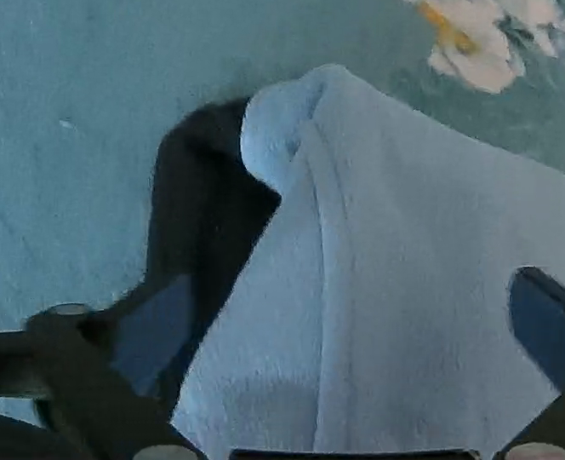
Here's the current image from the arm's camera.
- distance camera to point (x=64, y=202): 0.224m
- sensor-to-point (x=139, y=118) distance: 0.247m
- depth of point (x=145, y=219): 0.239m
- further back: point (x=10, y=25) or point (x=455, y=63): point (x=455, y=63)
- depth of point (x=402, y=83): 0.322m
- point (x=456, y=28) range from camera: 0.356m
